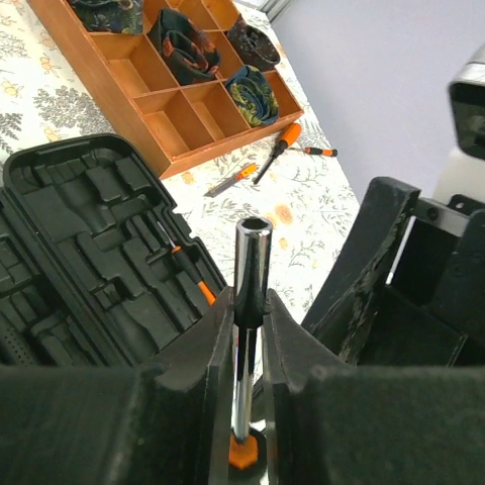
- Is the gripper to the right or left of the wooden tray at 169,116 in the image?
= right
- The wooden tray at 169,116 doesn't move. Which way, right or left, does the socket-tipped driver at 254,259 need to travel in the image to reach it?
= left
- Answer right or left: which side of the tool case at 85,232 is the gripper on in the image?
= right
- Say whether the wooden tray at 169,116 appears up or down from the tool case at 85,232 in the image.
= up
